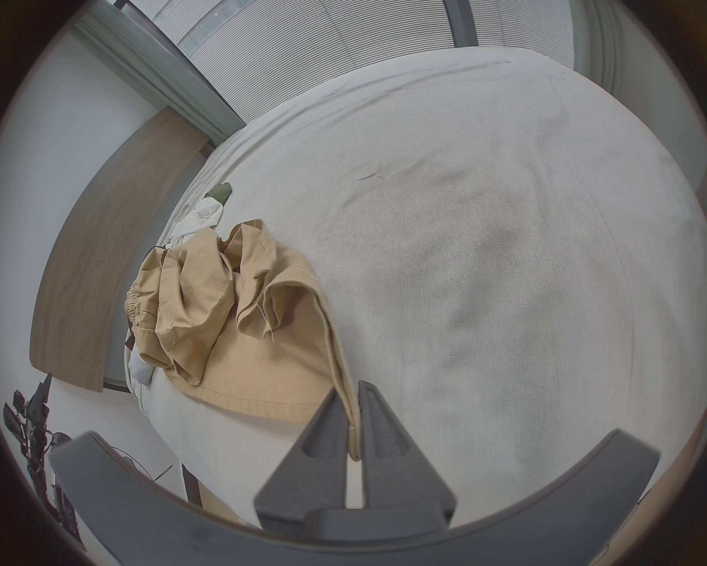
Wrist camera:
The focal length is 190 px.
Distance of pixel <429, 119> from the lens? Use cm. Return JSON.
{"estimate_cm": 22.4}
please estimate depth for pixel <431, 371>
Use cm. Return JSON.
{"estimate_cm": 12.2}
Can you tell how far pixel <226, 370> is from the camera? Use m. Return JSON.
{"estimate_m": 0.171}
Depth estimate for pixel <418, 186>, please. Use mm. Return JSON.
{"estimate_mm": 184}
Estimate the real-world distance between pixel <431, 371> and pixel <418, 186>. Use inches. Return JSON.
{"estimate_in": 7.0}
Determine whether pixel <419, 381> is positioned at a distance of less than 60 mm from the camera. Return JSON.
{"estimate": false}
